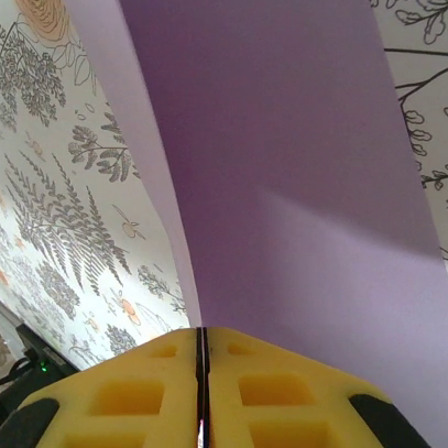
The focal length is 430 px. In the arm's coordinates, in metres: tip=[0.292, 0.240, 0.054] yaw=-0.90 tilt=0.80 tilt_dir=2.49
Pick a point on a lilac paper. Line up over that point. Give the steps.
Lilac paper: at (307, 219)
Where the gripper would land: (304, 253)
Offset right in the picture ≈ -0.001 m
Offset up in the picture ≈ 0.012 m
Picture right, in the arm's axes = (cos(yaw), sin(yaw)) = (cos(-0.90), sin(-0.90)) = (0.622, -0.783)
Picture up, in the arm's axes = (-sin(yaw), cos(yaw)) = (0.783, 0.622)
Move = offset right · picture right + offset up · picture up = -0.001 · (0.622, -0.783) + 0.012 · (0.783, 0.622) = (0.009, 0.008) m
Goal = tip + move = (0.292, 0.240) + (0.009, 0.008) = (0.301, 0.248) m
Distance to move = √(0.009² + 0.008²) = 0.012 m
Lined up before moving (within 0.02 m)? 0.012 < 0.02, so yes
